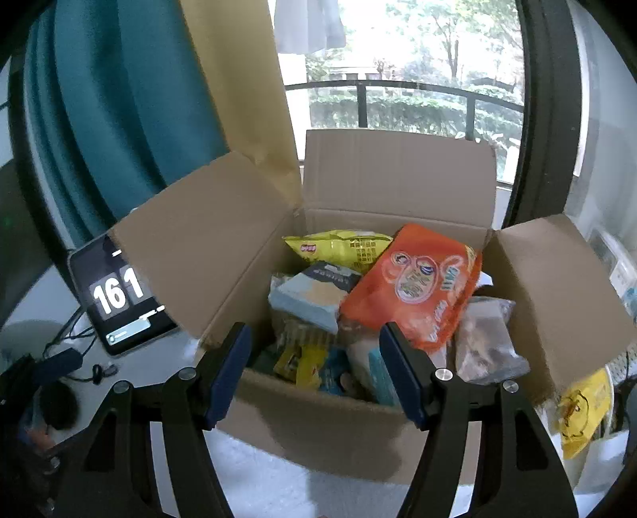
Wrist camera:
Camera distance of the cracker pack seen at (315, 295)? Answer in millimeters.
201
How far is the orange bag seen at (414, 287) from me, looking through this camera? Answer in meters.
0.206
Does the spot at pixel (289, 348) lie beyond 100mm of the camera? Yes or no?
yes
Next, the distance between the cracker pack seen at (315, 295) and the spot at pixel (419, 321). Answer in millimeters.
87
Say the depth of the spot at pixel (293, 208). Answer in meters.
0.319
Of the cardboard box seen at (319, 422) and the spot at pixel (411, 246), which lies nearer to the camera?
cardboard box seen at (319, 422)
